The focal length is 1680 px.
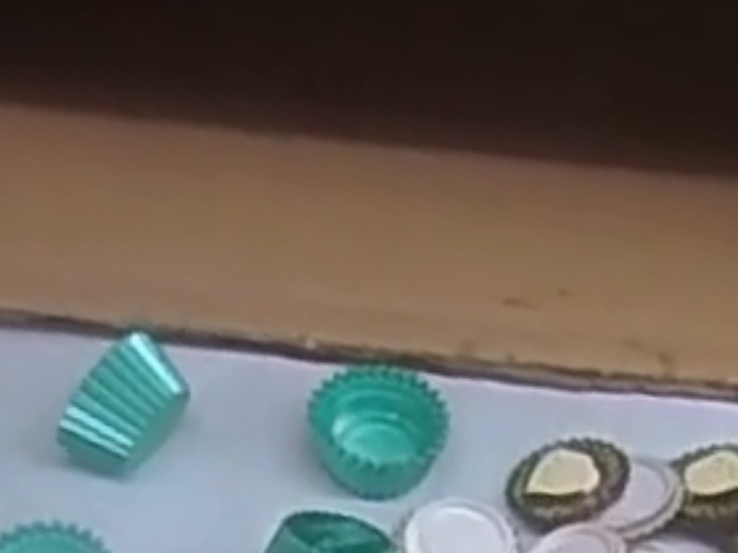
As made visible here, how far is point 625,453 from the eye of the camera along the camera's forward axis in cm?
39.8

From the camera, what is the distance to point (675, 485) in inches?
15.52

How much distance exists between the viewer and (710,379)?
423 millimetres

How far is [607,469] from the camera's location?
394 millimetres

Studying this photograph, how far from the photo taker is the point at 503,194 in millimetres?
471

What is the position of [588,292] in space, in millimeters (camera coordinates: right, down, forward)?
(57, 4, 439)

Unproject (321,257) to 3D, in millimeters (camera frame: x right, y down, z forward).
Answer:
(-13, -5, 444)

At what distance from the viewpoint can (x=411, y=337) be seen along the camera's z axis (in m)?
0.429

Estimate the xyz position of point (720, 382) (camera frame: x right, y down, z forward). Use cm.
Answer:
(8.8, 2.7, 42.3)

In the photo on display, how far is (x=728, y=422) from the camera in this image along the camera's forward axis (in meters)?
0.420

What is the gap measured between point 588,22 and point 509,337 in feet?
1.141

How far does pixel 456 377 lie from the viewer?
16.76 inches

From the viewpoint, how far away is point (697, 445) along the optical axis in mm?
411

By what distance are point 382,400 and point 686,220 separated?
0.109 meters
